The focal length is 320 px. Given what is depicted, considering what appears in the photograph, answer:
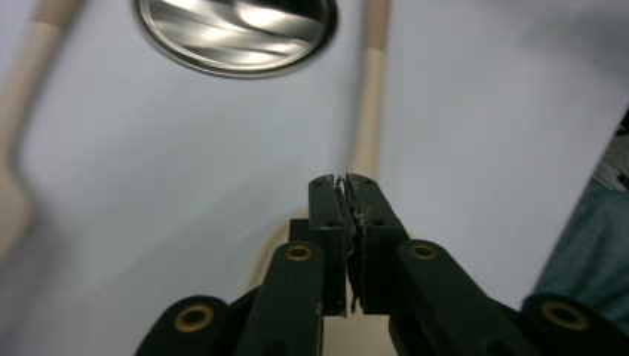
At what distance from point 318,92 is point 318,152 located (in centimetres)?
4.7

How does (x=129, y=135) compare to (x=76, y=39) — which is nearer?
(x=129, y=135)

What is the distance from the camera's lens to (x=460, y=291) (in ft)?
0.20

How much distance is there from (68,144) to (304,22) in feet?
0.57

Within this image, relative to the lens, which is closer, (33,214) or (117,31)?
(33,214)

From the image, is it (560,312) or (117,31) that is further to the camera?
(117,31)

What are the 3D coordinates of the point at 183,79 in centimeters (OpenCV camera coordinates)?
(-8.3, -6.3, 20.2)

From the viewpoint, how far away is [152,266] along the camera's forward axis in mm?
151

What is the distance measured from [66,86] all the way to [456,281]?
0.22m

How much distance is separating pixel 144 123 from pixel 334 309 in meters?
0.16

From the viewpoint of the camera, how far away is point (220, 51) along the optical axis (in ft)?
0.70

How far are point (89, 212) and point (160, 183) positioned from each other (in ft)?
0.12

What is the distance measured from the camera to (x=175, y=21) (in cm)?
21.8

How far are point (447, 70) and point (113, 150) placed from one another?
0.777 feet

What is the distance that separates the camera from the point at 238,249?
0.16 m

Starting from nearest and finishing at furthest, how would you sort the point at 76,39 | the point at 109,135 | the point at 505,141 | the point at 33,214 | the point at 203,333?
the point at 203,333 → the point at 33,214 → the point at 109,135 → the point at 76,39 → the point at 505,141

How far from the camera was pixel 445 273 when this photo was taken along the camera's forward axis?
64 mm

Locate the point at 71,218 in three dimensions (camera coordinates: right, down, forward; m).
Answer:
(-0.117, 0.019, 0.155)

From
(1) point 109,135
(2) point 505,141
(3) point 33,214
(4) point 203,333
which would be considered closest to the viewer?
(4) point 203,333

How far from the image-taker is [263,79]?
21.3 cm

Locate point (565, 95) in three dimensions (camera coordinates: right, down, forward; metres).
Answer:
(0.209, -0.069, 0.266)

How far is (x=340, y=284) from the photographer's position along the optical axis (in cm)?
8.0

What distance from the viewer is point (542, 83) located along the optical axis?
266 mm
